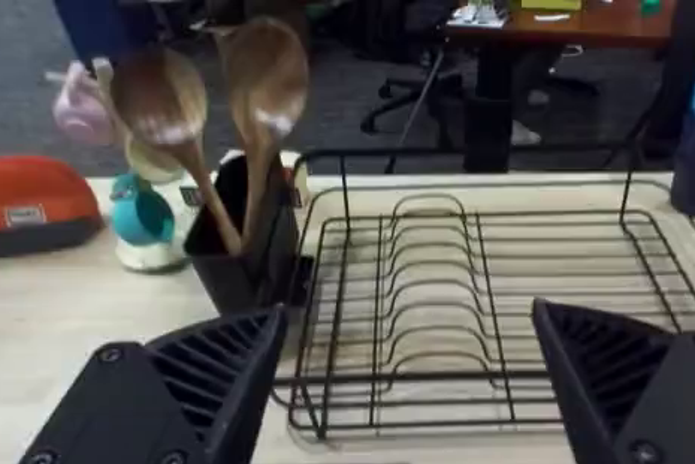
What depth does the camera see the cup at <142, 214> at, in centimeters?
54.5 cm.

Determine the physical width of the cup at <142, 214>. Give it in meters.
Probably around 0.058 m.

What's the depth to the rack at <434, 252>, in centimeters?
The camera is 60.3 cm from the rack at <434, 252>.

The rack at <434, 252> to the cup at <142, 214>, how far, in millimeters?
Roughly 302 mm.

